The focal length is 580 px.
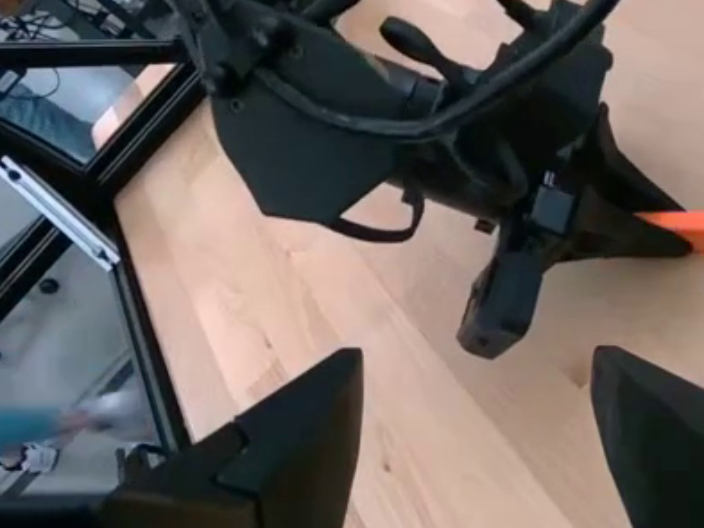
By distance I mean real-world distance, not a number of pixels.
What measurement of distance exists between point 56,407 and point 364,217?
2145mm

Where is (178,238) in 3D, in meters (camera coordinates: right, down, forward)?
(-0.162, -0.024, 0.580)

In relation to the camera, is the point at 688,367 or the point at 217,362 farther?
the point at 217,362

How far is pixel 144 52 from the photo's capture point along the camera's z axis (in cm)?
62.9

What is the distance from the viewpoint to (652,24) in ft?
1.150

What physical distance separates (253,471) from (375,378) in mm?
308

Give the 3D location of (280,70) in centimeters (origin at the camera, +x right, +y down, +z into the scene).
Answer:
(-2.4, -6.7, 20.8)

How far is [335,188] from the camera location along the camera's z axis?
0.708 ft

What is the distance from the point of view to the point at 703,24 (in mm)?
328

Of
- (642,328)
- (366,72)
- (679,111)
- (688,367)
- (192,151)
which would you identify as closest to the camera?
(366,72)

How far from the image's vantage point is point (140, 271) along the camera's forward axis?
23.53 inches

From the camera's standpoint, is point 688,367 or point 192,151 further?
point 192,151

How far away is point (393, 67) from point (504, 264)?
8.8 cm

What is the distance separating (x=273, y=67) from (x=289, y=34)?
1.2 centimetres

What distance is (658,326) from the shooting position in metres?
0.271

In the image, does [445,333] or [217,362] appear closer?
[445,333]

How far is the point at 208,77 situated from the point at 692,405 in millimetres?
189

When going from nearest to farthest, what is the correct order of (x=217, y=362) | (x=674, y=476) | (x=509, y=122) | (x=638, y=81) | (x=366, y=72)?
(x=674, y=476)
(x=366, y=72)
(x=509, y=122)
(x=638, y=81)
(x=217, y=362)

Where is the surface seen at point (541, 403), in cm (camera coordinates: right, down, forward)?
(9.9, 7.3, 29.2)

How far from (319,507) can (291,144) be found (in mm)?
155

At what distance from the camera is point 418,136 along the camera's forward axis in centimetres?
20.0

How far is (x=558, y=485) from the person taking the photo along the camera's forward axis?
269 mm

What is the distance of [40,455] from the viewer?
2121 millimetres
